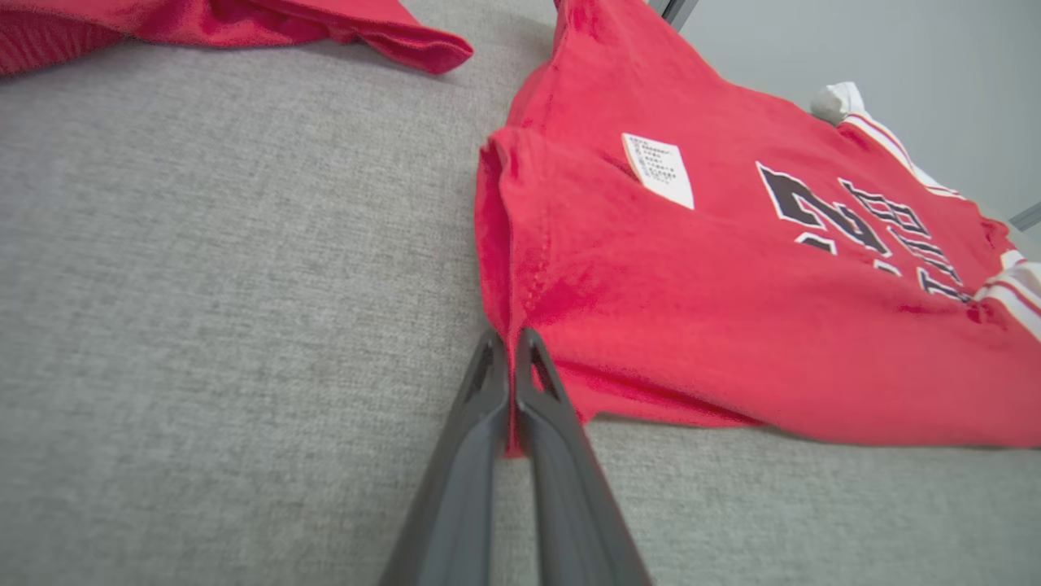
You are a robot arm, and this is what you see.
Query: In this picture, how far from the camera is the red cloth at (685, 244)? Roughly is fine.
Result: 0.14m
